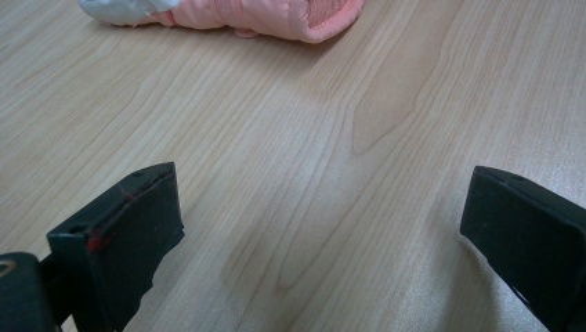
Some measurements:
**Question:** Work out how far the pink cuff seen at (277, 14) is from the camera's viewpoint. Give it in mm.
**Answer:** The pink cuff seen at (277, 14) sits about 139 millimetres away.

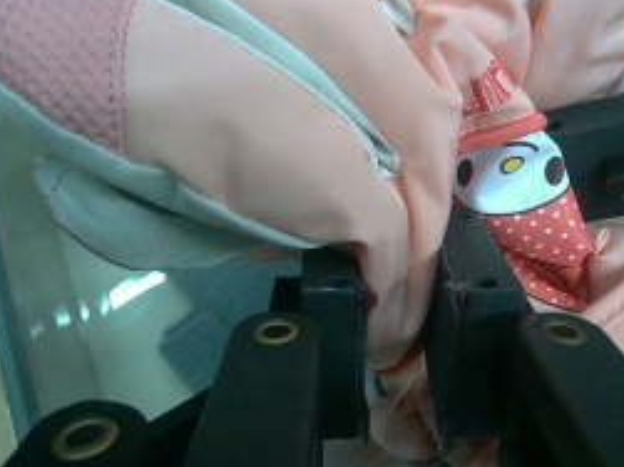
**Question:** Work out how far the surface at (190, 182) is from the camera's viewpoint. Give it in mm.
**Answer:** The surface at (190, 182) sits about 68 millimetres away.

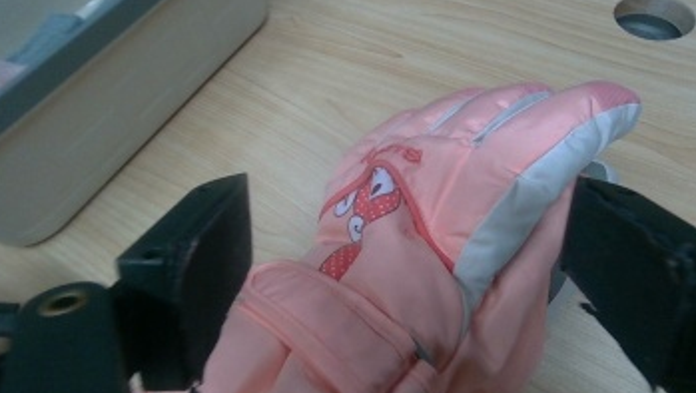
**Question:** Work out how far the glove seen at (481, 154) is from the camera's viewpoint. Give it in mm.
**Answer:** The glove seen at (481, 154) sits about 145 millimetres away.

